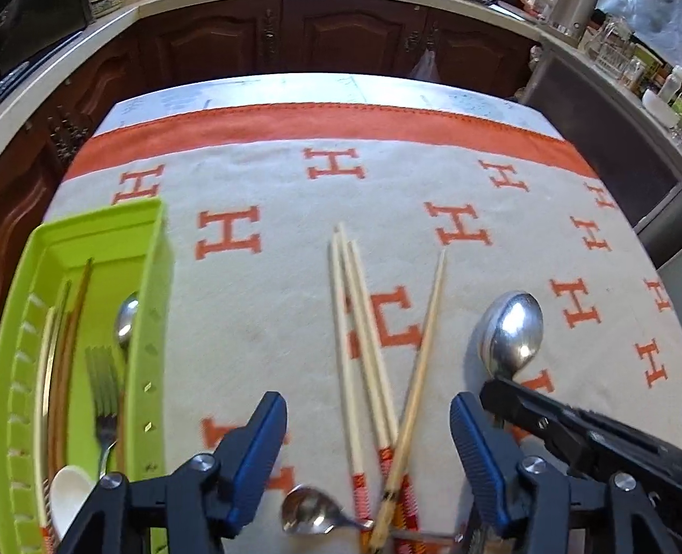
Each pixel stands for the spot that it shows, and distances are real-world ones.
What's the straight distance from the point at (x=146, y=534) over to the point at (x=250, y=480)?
3.7 centimeters.

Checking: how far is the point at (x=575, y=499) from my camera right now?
5.2 centimeters.

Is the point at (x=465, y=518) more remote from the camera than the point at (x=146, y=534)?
Yep.

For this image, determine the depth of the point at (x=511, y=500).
5.6 centimeters.

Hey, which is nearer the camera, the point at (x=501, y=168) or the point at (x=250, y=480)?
The point at (x=250, y=480).

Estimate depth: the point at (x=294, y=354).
18.1 centimeters.

